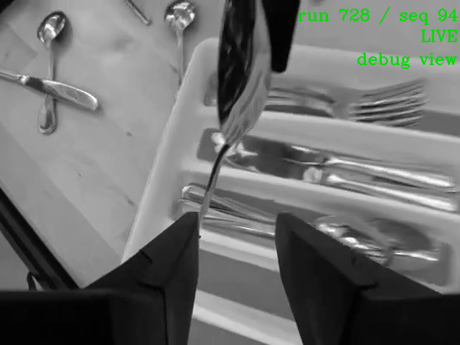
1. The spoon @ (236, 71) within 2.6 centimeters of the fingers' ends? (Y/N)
N
